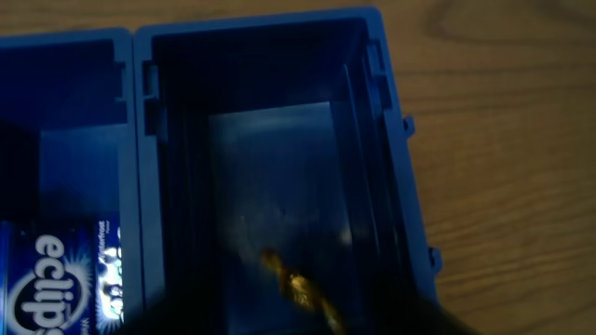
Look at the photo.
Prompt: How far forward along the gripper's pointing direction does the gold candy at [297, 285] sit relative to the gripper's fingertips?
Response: Still 4.9 cm.

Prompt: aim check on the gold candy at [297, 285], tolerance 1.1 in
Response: no

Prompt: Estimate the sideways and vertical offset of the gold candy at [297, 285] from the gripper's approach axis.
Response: It's 0.1 cm to the left and 6.7 cm down in the gripper's frame.

